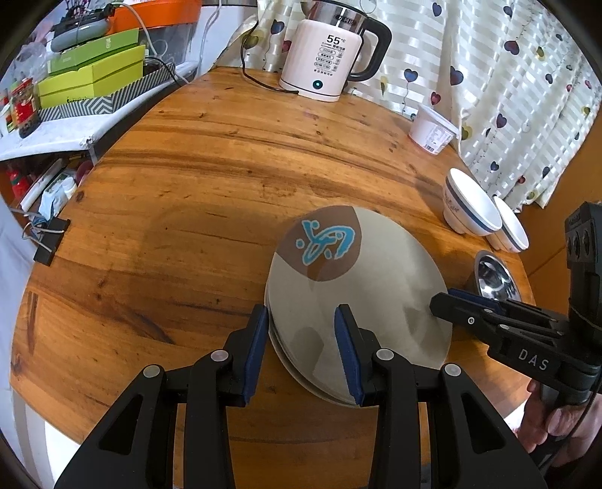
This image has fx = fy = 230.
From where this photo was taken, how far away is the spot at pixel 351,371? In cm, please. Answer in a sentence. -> The z-distance from the camera to the spot at pixel 351,371 is 7.9 cm.
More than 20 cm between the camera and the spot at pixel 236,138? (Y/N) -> Y.
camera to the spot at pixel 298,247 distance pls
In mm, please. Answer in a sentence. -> Looking through the camera, the spot at pixel 298,247 is about 149 mm away.
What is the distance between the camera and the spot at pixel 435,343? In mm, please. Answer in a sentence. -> The distance from the camera to the spot at pixel 435,343 is 144 mm.
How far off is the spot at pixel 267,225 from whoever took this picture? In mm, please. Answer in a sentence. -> From the lens, the spot at pixel 267,225 is about 195 mm away.
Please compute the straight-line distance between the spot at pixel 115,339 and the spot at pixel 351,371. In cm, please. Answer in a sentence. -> The actual distance between the spot at pixel 115,339 and the spot at pixel 351,371 is close to 14.8 cm.
